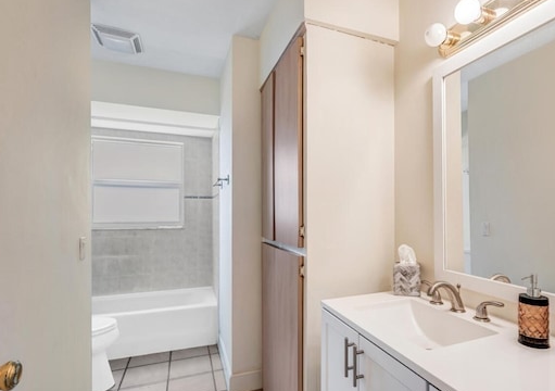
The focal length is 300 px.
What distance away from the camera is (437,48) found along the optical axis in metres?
1.34

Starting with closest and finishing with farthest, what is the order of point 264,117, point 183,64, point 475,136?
1. point 475,136
2. point 264,117
3. point 183,64

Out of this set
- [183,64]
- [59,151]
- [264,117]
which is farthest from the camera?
[183,64]

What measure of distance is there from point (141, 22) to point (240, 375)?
8.52ft

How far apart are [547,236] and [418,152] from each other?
0.63 metres

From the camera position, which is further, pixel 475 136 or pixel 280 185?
pixel 280 185

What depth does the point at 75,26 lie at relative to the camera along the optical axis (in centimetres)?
164

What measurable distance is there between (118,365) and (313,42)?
2911mm

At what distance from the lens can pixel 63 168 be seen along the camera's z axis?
1488 mm

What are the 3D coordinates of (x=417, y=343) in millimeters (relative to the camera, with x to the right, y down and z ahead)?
(566, 598, 1135)

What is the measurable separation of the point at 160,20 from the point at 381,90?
5.22 feet

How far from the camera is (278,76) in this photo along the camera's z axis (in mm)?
1772

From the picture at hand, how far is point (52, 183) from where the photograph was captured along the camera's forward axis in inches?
53.9

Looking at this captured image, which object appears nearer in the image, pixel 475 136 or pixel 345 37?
pixel 475 136

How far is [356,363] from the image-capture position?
39.3 inches

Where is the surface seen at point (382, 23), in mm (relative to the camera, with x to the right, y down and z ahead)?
(548, -883, 1532)

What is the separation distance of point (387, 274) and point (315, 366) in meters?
0.58

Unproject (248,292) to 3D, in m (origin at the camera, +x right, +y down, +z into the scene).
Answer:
(-0.21, 0.73, 2.22)

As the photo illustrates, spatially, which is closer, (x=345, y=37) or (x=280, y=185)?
(x=345, y=37)

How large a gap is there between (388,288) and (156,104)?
2469 millimetres

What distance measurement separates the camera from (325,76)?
1425 mm

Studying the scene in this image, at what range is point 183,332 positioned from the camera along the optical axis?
2.85m

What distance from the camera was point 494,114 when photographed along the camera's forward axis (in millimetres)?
1122
